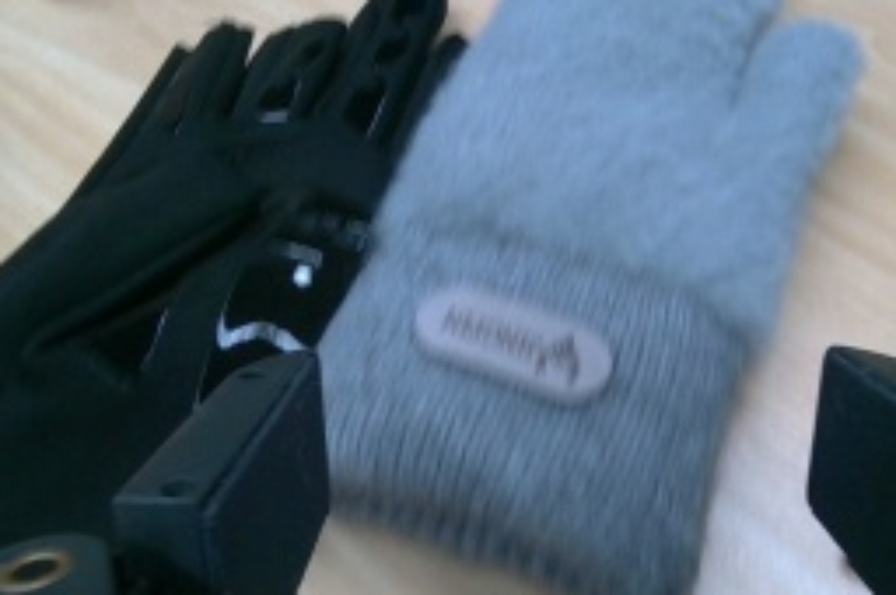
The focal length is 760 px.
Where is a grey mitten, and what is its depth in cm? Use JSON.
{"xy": [558, 316], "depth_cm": 14.7}
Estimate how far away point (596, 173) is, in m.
0.167
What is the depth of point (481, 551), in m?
0.141
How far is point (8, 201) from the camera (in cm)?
21.8
